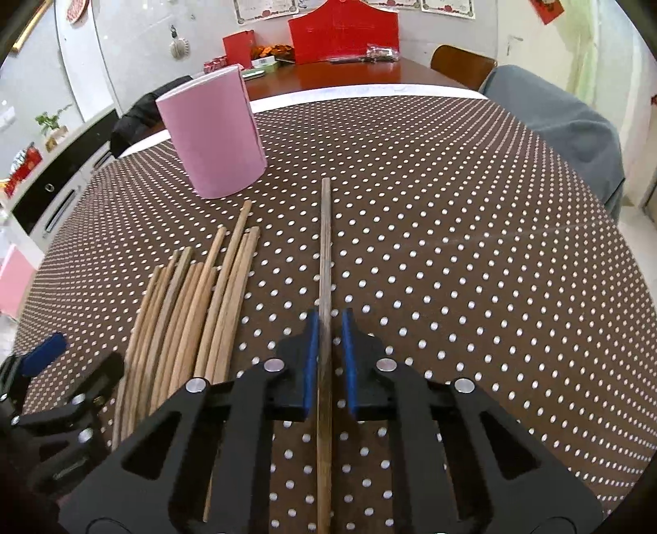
Out of the point at (x=280, y=82) and the point at (x=489, y=383), which is closer in? point at (x=489, y=383)
Which one is closer to the lens, the point at (x=283, y=179) or the point at (x=278, y=323), in this image? point at (x=278, y=323)
Can you tell how far the point at (x=418, y=422) is from the camera, in centimetres? Digits only. 5.0
Identify the one closer to the camera: the point at (x=148, y=235) or the point at (x=286, y=321). point at (x=286, y=321)
